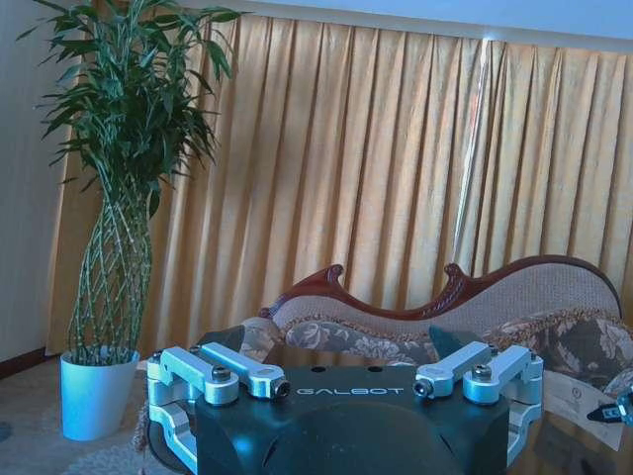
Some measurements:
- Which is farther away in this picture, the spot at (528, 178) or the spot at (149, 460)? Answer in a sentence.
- Of the spot at (528, 178) and the spot at (149, 460), the one sitting further away is the spot at (528, 178).
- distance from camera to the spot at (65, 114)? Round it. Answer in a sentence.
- Measured from the camera, the spot at (65, 114) is 1.7 meters away.
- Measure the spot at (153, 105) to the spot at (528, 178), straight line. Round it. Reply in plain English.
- Straight-line distance, the spot at (153, 105) to the spot at (528, 178): 2.2 meters.
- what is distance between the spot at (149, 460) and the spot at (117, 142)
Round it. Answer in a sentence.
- As the crow flies, the spot at (149, 460) to the spot at (117, 142) is 1.3 meters.
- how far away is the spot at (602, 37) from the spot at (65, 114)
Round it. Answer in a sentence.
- The spot at (65, 114) and the spot at (602, 37) sit about 2.8 meters from each other.
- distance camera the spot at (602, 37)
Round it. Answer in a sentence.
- The distance between the lens and the spot at (602, 37) is 2.2 meters.
